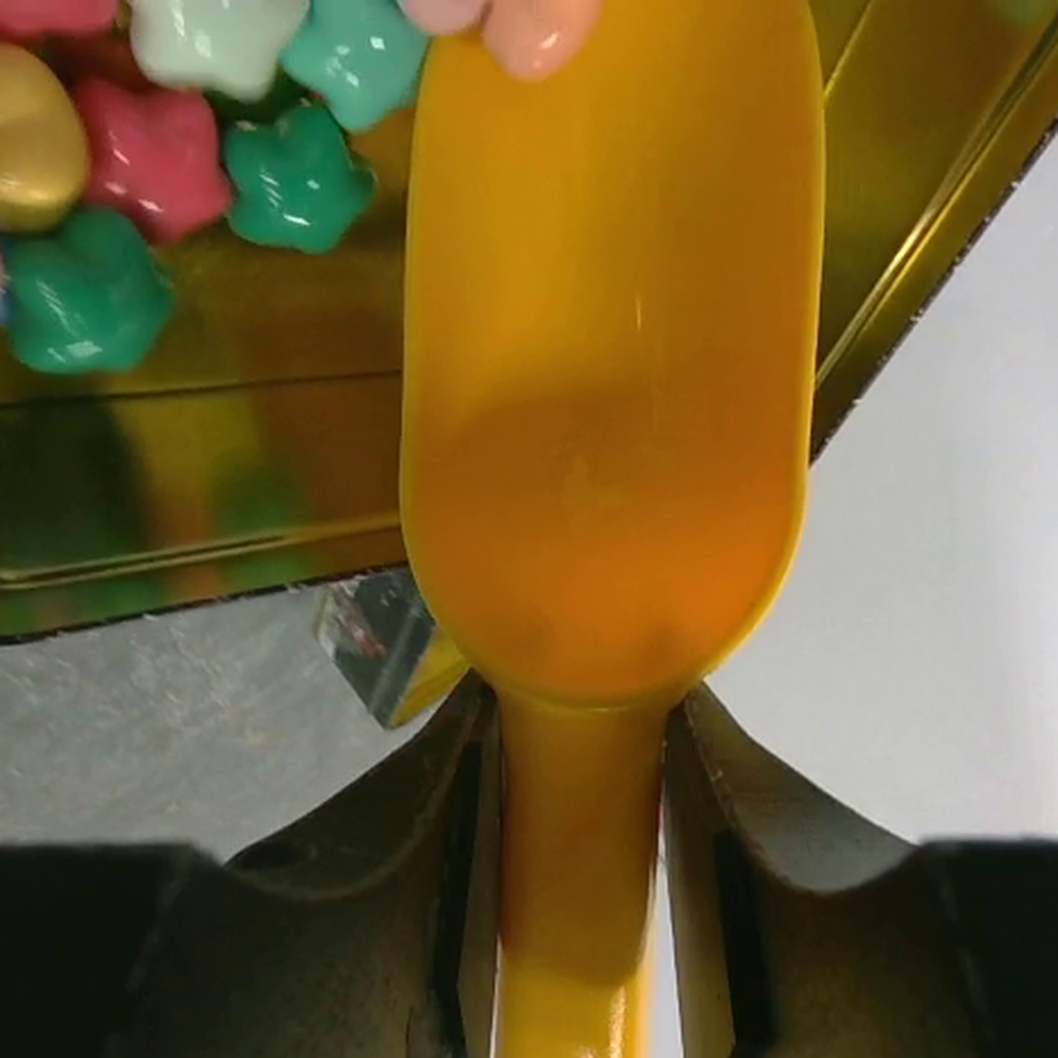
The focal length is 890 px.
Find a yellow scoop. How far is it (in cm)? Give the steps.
Pixel: (618, 214)
Edge pixels: (407, 538), (793, 547)
Span in the image = √((793 − 407)² + (547 − 538)²) = 386 px
Physical span ≈ 5.1 cm
Depth = focal length × physical span / span in the image = 890 × 5.1 / 386 = 11.8 cm
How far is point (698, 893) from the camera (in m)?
0.11
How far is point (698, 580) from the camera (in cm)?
11.9
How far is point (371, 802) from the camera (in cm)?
8.8
